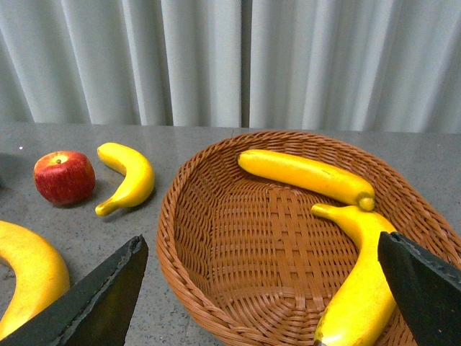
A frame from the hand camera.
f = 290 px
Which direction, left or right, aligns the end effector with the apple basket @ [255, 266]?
right

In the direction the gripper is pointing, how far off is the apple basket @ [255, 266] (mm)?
124

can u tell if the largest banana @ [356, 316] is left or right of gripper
right

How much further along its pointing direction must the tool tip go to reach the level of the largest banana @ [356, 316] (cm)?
4.3

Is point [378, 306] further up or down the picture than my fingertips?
down

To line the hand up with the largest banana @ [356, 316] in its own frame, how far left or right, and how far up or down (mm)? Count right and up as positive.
76, -108

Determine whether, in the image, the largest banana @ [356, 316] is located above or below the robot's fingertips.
below

